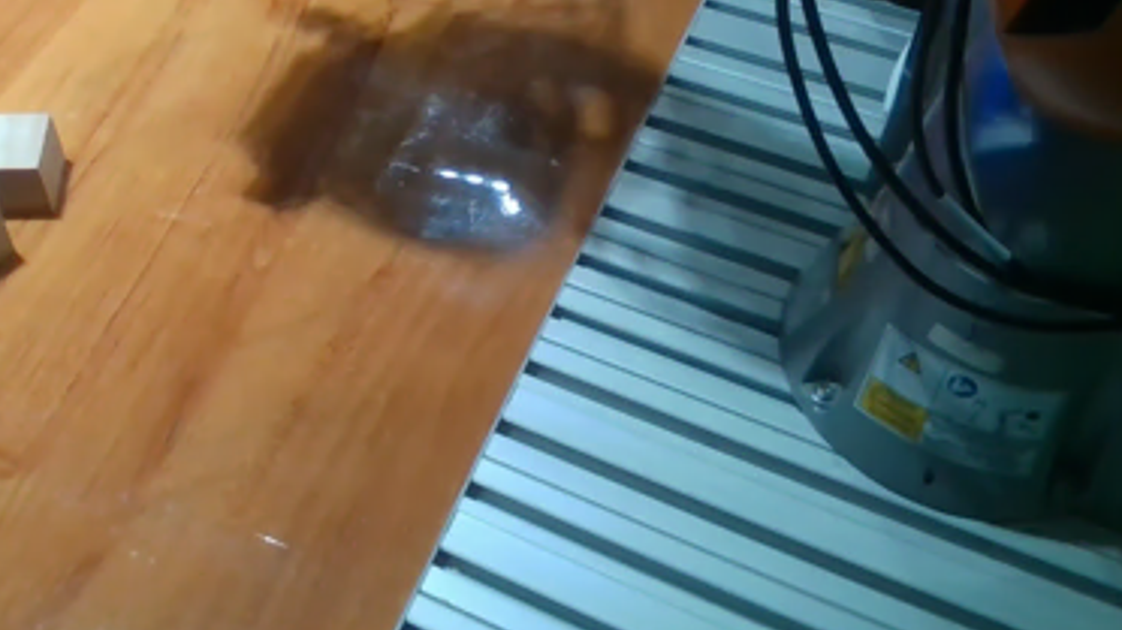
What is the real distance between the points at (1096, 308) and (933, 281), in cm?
7.3
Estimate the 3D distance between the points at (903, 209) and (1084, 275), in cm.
8.7
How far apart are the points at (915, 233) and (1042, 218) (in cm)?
5.9
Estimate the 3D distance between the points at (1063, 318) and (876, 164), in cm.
11.9
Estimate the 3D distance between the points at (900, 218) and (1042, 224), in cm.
6.7
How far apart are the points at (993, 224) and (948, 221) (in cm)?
2.1
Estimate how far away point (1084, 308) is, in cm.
65.8
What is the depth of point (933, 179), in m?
0.69
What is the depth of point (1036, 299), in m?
0.66
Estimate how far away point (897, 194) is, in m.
0.71
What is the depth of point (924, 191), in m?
0.69
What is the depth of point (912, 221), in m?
0.70
